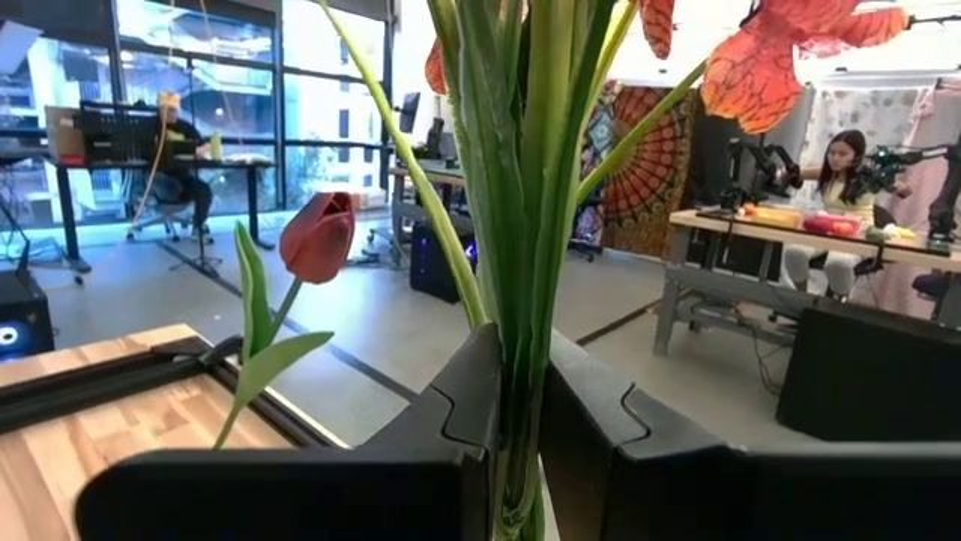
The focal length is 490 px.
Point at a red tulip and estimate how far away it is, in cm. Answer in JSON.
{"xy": [319, 232], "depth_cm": 22.6}
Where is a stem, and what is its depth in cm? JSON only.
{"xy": [286, 302], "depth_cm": 26.3}
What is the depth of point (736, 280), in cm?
257.8
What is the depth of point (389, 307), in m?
3.160
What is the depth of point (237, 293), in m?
3.029
